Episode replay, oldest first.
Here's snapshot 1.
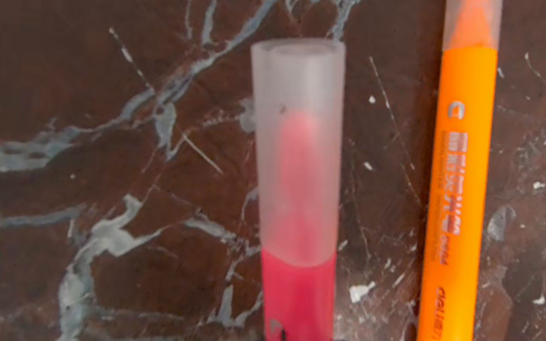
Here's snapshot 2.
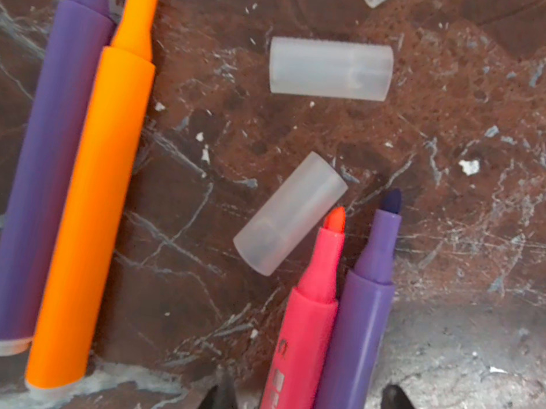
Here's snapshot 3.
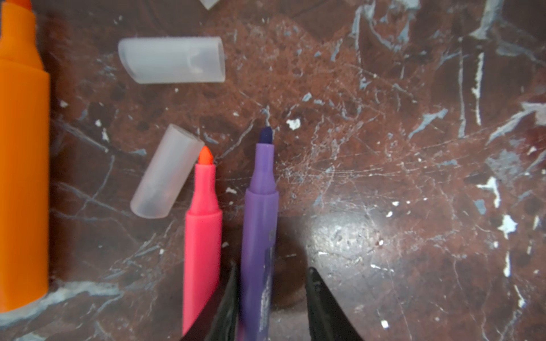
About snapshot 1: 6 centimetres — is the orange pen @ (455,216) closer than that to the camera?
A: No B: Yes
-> A
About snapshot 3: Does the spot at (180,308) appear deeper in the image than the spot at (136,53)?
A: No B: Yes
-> B
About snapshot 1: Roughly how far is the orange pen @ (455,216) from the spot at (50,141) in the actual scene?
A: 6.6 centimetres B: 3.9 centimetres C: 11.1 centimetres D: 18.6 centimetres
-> C
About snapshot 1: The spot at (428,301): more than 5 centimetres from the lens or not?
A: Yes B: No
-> A
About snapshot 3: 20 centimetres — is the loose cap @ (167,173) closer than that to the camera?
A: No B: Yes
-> B
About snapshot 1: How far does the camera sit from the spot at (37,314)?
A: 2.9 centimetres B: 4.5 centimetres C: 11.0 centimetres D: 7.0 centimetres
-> C
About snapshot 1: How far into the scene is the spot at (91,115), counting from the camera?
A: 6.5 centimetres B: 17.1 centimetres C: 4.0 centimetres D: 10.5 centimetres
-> D
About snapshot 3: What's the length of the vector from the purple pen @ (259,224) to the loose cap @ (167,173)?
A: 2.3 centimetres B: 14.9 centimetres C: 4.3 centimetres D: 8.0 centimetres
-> C
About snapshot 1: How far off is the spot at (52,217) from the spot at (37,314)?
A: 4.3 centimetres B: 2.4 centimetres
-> B
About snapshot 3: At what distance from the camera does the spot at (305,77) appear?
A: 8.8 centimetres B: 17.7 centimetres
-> A
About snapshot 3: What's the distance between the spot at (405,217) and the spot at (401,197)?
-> 1.0 centimetres.
